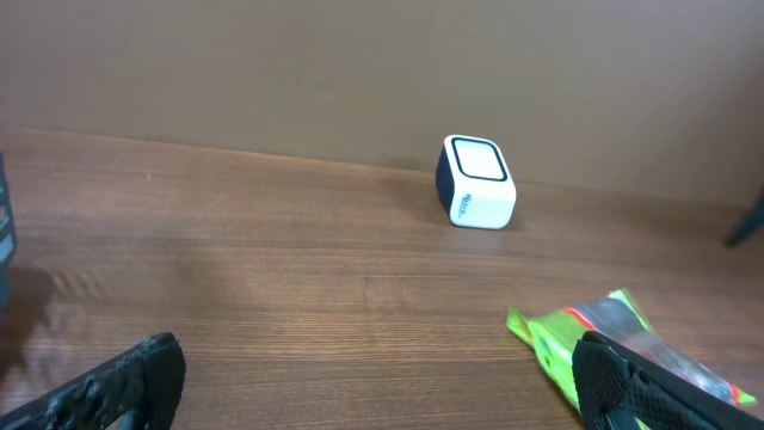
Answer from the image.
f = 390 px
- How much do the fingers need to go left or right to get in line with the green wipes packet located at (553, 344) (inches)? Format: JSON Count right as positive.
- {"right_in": 5.9}
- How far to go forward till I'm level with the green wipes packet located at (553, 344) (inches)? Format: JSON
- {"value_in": 7.2}
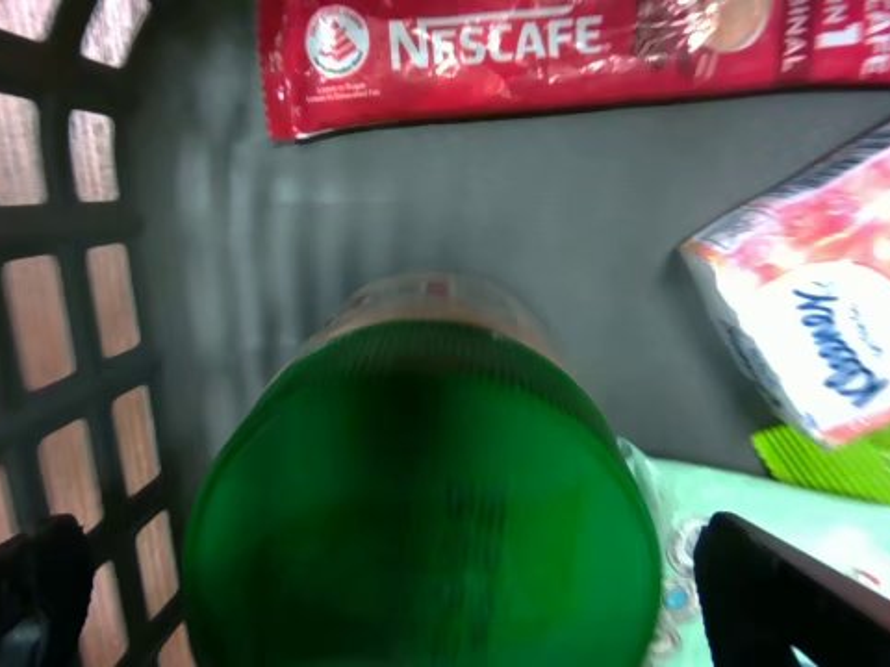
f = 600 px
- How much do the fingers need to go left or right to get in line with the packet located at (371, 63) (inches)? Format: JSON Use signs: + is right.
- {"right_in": -0.2}
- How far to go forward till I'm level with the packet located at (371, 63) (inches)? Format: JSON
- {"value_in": 3.0}
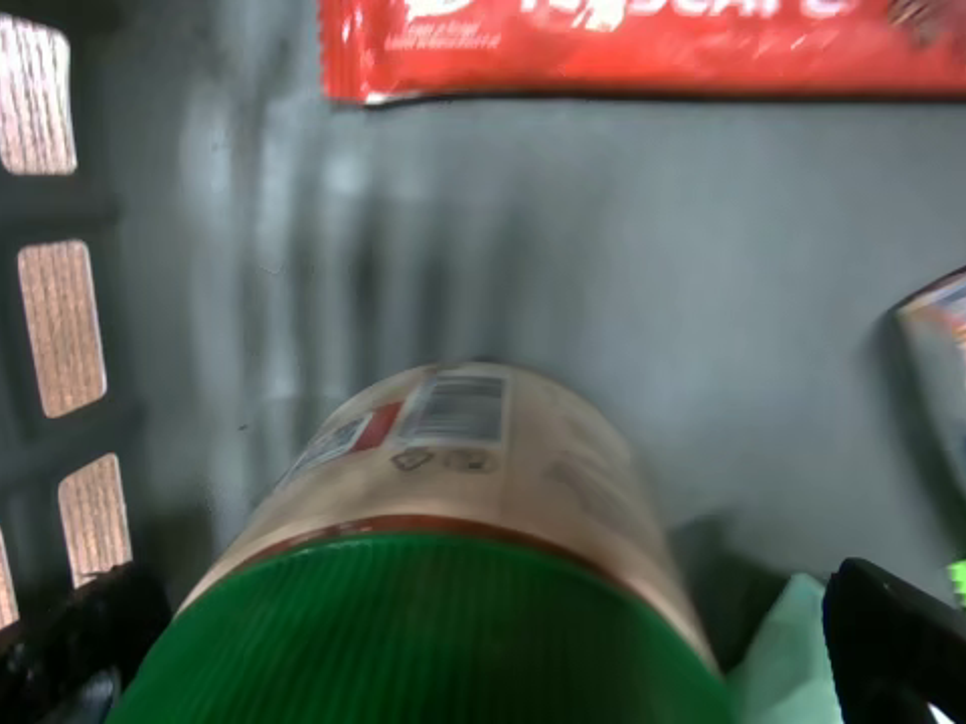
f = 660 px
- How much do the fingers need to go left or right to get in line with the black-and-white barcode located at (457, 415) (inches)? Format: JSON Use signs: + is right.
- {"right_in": -0.2}
